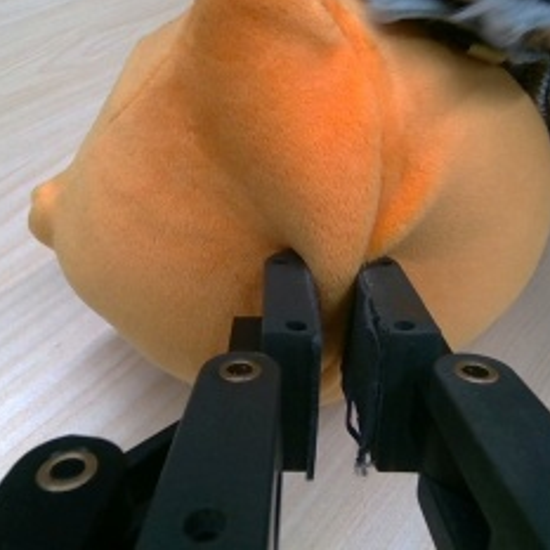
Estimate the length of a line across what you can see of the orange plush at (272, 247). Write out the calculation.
Actual size: about 9.6 cm
Opposite edges: (182, 376), (422, 36)
Size in pixels = sqrt((422 - 182)^2 + (376 - 36)^2) = 416 px
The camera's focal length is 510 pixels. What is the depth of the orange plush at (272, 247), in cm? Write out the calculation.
Distance = focal length * actual size / size in pixels = 510 * 9.6 / 416 = 11.8 cm
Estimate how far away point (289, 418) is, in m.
0.082
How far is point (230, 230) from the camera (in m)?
0.103
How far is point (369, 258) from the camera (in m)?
0.103
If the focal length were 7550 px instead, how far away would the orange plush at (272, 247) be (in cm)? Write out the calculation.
Distance = focal length * actual size / size in pixels = 7550 * 9.6 / 416 = 174.2 cm
